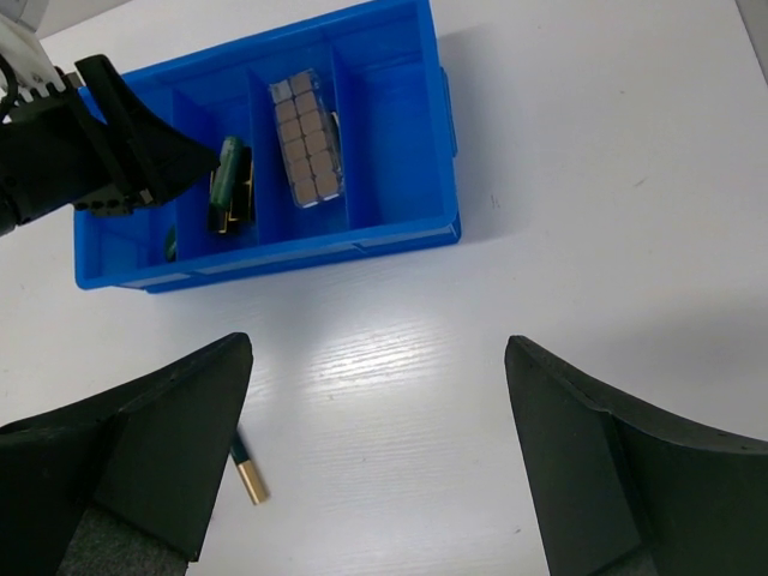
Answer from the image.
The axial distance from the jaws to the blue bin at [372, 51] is 0.357 m.
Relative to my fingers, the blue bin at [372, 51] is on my left.
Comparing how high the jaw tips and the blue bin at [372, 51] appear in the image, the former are lower.
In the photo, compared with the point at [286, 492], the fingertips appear higher.
